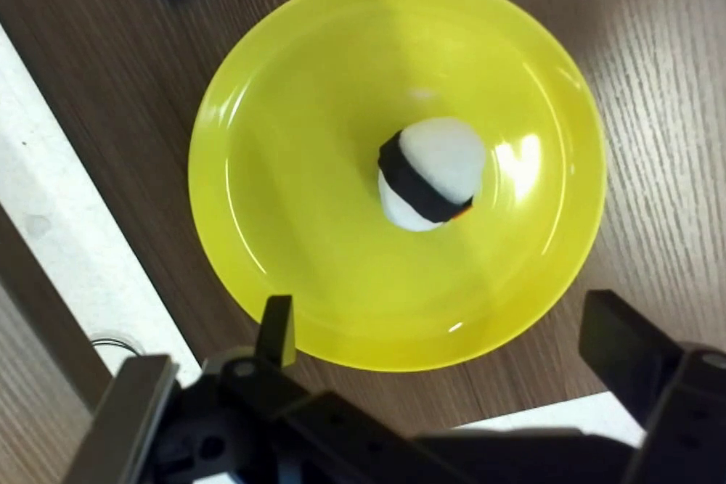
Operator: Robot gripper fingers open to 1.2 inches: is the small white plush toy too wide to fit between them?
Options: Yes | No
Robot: Yes
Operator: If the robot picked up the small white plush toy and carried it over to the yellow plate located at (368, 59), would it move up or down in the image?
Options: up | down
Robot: up
